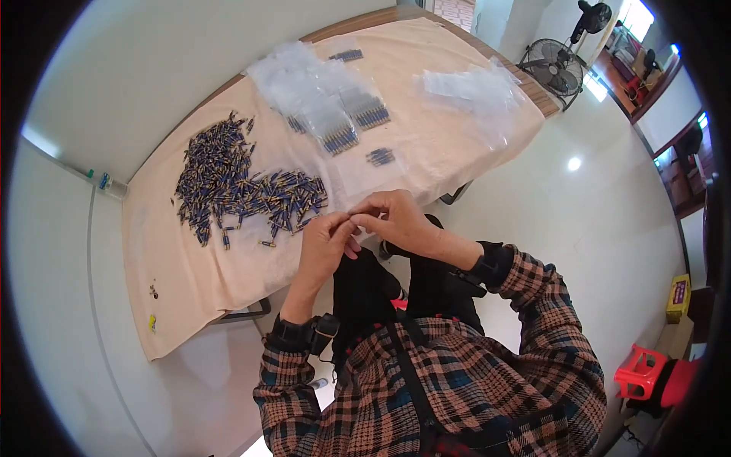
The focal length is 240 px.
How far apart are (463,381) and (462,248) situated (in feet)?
0.559

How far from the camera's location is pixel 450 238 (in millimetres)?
295

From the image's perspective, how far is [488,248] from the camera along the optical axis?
0.297 m

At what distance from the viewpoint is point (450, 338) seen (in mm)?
306

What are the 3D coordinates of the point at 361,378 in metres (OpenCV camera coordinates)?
(-0.006, 0.215, 0.299)

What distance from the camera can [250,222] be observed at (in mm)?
426

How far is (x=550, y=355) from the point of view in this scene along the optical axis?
0.172 metres

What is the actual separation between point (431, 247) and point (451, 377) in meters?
0.168

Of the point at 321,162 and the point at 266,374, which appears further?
the point at 321,162

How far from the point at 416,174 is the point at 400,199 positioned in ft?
0.404

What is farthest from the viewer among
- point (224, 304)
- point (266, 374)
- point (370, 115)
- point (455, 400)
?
point (370, 115)

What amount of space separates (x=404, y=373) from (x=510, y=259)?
21.1 cm

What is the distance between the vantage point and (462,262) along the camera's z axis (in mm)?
294

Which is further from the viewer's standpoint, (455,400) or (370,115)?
(370,115)

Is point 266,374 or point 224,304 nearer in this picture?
point 266,374

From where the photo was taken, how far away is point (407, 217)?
29.3 cm

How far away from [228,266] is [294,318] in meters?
0.218

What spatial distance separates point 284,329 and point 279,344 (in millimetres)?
26

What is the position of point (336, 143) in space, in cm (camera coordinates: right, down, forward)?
(-5.6, -17.2, 42.8)

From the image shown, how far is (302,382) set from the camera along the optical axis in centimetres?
31.0

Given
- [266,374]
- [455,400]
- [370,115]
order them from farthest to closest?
[370,115]
[266,374]
[455,400]

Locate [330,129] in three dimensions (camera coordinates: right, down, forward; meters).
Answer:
(-0.069, -0.203, 0.427)

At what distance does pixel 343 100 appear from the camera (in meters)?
0.434
